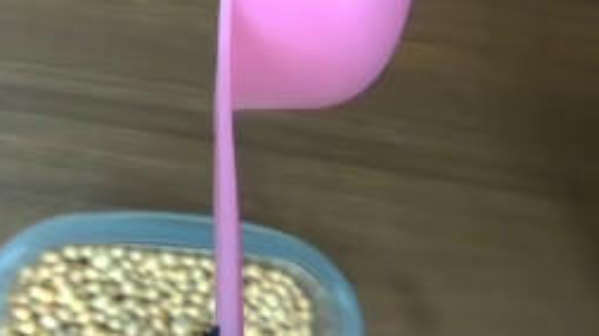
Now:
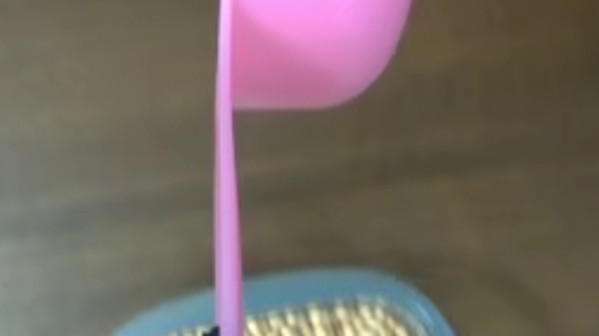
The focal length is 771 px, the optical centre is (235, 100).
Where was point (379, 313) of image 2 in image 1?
[289, 281]
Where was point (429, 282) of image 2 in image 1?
[334, 262]
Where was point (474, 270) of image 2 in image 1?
[378, 263]
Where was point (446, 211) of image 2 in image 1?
[370, 201]
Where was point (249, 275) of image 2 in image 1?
[166, 205]
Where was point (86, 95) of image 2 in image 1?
out of view
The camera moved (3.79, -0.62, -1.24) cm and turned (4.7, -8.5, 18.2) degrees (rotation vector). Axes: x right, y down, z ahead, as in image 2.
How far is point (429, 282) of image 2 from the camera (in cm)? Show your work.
In image 1: (334, 262)
Lens distortion: small
Corrected for the turn = (334, 262) rotated by (-4.7, 8.5, -18.2) degrees = (514, 275)
Shift in x = 514 - 429 = 85 px
Pixels from centre = 514 - 235 = 279 px
Depth = (focal length * move right - pixels from centre * move ahead) / shift = (771 * 3.79 - 279 * (-1.24)) / 85 = (2922.09 - (-345.96)) / 85 = 3268.05 / 85 = 38.4 cm
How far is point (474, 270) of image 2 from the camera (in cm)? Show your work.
In image 1: (378, 263)
Lens distortion: small
Corrected for the turn = (378, 263) rotated by (-4.7, 8.5, -18.2) degrees = (561, 263)
Shift in x = 561 - 474 = 87 px
Pixels from centre = 561 - 235 = 326 px
Depth = (focal length * move right - pixels from centre * move ahead) / shift = (771 * 3.79 - 326 * (-1.24)) / 87 = (2922.09 - (-404.24)) / 87 = 3326.33 / 87 = 38.2 cm
